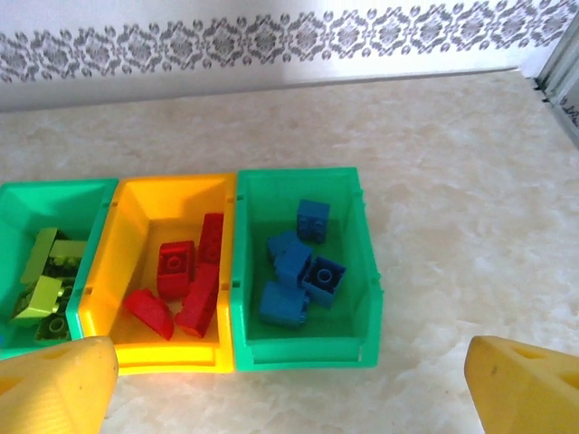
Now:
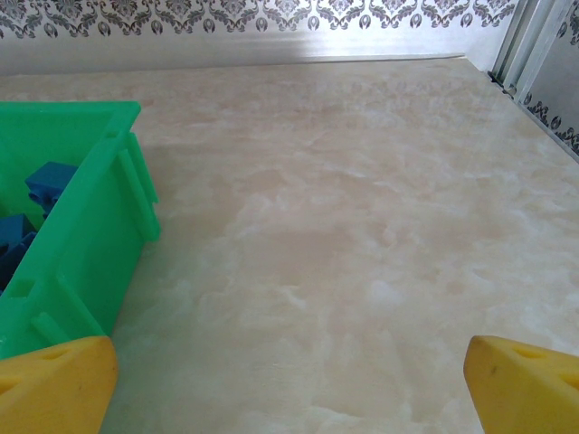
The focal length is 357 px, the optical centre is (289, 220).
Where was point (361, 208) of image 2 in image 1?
[461, 211]
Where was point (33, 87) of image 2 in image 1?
[200, 110]
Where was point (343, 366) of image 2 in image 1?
[468, 302]
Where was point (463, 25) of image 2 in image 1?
[520, 46]
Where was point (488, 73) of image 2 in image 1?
[534, 79]
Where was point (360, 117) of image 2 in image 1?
[448, 136]
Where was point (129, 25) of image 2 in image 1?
[266, 57]
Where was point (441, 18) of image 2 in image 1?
[504, 42]
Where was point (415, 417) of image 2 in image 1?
[505, 323]
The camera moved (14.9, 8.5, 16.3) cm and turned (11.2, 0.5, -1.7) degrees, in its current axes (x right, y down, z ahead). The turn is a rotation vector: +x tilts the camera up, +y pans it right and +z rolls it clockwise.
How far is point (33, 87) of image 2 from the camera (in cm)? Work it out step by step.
Same point in image 1: (200, 110)
Lens distortion: small
With the camera's turn undone = (200, 110) rotated by (-11.2, -0.5, 1.7) degrees = (202, 180)
Disparity in x = 202 − 33 = 169 px
Pixels from centre = 202 − 289 = -87 px
Depth = (focal length × move right − pixels from centre × move ahead) ÷ disparity = (357 × 14.9 − (-87) × 16.3) ÷ 169 = (5319.3 − (-1418.1)) ÷ 169 = 6737.4 ÷ 169 = 39.9 cm
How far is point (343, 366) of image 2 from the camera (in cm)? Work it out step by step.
Same point in image 1: (468, 302)
Lens distortion: small
With the camera's turn undone = (468, 302) rotated by (-11.2, -0.5, 1.7) degrees = (473, 385)
Disparity in x = 473 − 343 = 130 px
Pixels from centre = 473 − 289 = 184 px
Depth = (focal length × move right − pixels from centre × move ahead) ÷ disparity = (357 × 14.9 − 184 × 16.3) ÷ 130 = (5319.3 − 2999.2) ÷ 130 = 2320.1 ÷ 130 = 17.8 cm
